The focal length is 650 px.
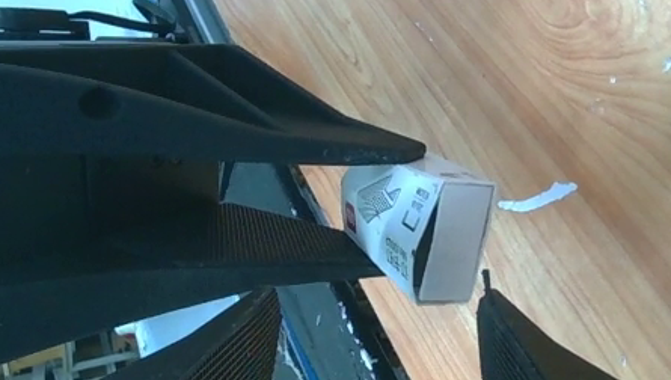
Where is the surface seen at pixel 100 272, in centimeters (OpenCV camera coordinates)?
(-5.8, 2.1, 16.8)

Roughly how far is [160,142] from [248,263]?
0.038 meters

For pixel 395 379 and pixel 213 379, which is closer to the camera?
pixel 213 379

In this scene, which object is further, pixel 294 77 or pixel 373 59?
pixel 294 77

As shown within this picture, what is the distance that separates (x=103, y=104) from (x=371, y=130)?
0.224 feet

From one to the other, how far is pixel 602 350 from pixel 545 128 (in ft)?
0.208

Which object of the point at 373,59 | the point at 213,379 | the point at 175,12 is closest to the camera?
the point at 213,379

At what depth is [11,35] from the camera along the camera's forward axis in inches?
16.16

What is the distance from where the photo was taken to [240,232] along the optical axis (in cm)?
19.2

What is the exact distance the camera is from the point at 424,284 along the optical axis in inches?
5.93

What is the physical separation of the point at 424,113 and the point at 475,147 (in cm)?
3.1

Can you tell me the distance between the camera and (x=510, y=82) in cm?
19.1

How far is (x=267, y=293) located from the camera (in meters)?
0.141

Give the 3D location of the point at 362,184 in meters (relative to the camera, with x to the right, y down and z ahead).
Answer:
(0.008, -0.001, 0.180)

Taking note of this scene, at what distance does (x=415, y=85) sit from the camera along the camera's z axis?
23.8cm

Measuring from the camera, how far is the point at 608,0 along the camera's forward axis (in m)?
0.156

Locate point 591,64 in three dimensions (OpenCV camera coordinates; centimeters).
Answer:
(6.6, -3.3, 16.3)

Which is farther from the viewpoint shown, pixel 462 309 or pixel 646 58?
pixel 462 309

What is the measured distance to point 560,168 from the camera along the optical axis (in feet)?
0.578

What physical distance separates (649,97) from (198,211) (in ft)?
0.442

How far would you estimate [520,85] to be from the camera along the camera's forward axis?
0.188 meters

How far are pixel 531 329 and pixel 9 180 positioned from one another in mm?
132

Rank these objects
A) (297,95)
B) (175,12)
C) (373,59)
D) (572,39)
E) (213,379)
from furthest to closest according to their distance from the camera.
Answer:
(175,12) → (373,59) → (297,95) → (572,39) → (213,379)
